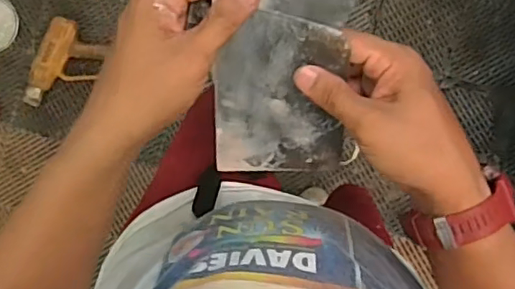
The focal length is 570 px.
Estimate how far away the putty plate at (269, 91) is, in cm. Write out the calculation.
Edges: (280, 12), (280, 173)
Real span ≈ 12.0 cm
Span in the image = 173 - 12 = 161 px
Depth = focal length × real span / span in the image = 570 × 12.0 / 161 = 42.5 cm
